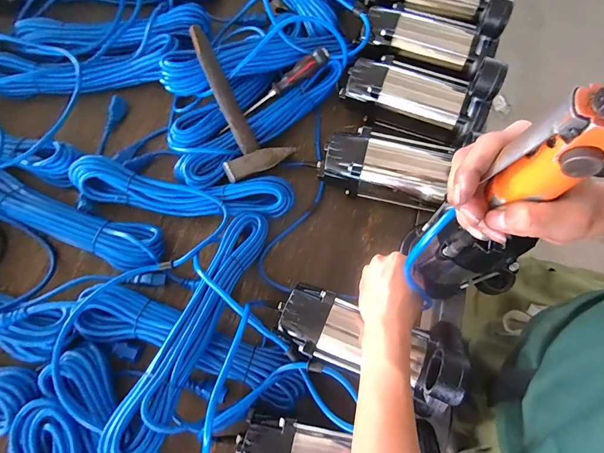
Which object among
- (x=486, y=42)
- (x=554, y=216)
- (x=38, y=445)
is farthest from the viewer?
(x=486, y=42)

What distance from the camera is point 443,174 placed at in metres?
0.52

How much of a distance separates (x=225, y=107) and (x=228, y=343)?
0.36 metres

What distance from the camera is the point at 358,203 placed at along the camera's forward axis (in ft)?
1.96

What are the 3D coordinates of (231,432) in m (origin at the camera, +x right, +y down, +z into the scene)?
(-0.094, 0.279, 0.484)

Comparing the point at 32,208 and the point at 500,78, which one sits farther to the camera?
the point at 32,208

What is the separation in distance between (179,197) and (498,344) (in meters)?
0.53

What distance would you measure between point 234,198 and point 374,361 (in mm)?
332

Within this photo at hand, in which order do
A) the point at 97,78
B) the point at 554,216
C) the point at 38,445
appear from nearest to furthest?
the point at 554,216 → the point at 38,445 → the point at 97,78

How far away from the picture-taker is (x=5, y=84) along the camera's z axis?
0.64 m

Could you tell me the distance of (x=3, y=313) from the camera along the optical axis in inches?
20.38

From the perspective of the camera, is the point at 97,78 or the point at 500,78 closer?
the point at 500,78

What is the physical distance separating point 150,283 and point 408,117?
0.50m

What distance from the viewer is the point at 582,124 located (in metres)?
0.16

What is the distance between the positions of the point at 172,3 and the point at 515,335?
0.83 metres

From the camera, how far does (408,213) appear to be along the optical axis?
0.60m

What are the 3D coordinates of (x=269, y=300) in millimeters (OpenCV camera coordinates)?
(-48, 114, 541)

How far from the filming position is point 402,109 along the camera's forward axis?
584 millimetres

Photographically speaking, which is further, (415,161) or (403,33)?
(403,33)

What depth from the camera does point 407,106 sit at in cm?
57.9

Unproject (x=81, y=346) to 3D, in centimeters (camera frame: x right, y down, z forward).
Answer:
(-31.3, 17.2, 53.2)

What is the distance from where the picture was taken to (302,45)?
2.027 feet

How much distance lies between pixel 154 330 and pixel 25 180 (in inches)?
14.53
